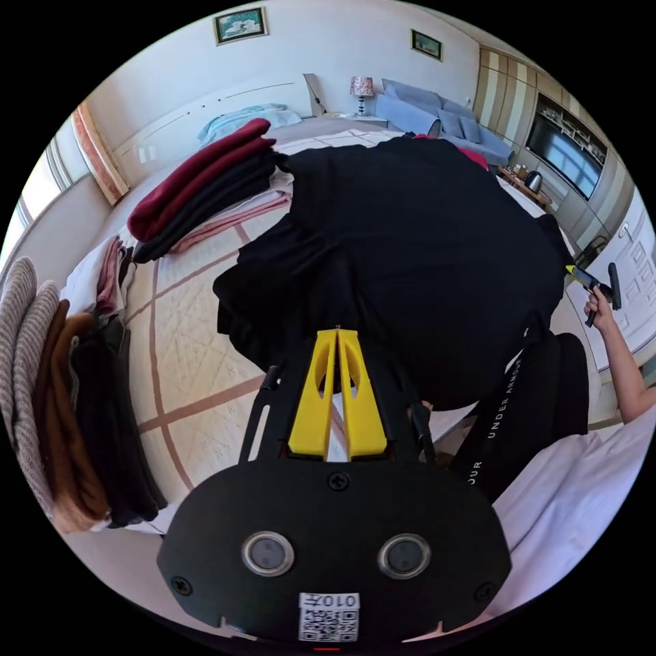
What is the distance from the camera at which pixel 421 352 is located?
0.189 meters

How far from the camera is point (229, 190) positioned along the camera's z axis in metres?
0.235

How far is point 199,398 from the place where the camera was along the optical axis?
174 millimetres

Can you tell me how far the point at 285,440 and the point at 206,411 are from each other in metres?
0.161

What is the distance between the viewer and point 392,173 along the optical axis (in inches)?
13.56

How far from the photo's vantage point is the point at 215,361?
190 mm

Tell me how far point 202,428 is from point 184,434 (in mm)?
28

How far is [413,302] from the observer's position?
204 mm

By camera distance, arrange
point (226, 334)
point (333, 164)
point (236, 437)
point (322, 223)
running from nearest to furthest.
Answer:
point (236, 437) < point (226, 334) < point (322, 223) < point (333, 164)

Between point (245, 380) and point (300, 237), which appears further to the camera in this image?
point (300, 237)

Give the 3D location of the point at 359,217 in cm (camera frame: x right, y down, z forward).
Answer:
(4.6, -18.1, 26.2)

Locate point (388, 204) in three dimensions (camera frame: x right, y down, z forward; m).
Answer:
(0.102, -0.227, 0.280)

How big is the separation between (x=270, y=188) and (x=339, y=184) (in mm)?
137

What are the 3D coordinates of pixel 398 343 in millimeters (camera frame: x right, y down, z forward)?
(71, 8, 191)

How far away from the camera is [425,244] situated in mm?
236

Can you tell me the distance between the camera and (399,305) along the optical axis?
203 millimetres

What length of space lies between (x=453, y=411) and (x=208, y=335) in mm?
315

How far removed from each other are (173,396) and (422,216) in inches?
17.52

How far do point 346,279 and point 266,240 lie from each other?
13.1 centimetres

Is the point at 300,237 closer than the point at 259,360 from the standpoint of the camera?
No

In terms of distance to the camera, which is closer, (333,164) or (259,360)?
(259,360)

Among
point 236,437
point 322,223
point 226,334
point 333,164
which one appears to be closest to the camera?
point 236,437

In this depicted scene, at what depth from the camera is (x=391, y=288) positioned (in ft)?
0.686
